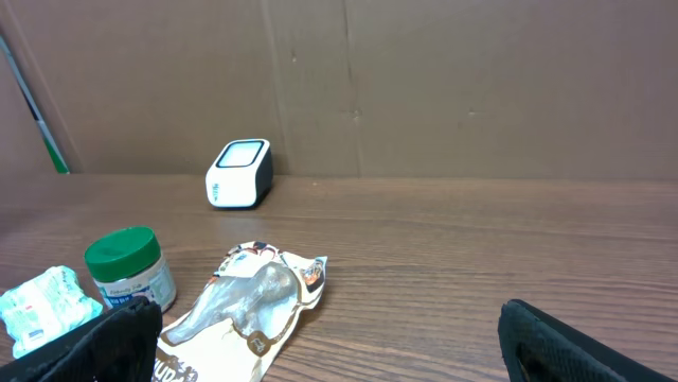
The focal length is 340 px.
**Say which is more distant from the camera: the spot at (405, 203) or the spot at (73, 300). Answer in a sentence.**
Of the spot at (405, 203) and the spot at (73, 300), the one with the larger depth is the spot at (405, 203).

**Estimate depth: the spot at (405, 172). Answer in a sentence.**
The range from the camera to the spot at (405, 172) is 24.6 inches.

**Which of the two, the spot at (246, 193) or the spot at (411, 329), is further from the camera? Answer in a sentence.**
Of the spot at (246, 193) and the spot at (411, 329), the one farther from the camera is the spot at (246, 193).

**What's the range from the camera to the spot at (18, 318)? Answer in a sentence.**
The spot at (18, 318) is at a depth of 14.2 inches.

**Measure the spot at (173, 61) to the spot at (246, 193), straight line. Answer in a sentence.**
The Euclidean distance from the spot at (173, 61) to the spot at (246, 193) measures 13.2 inches.

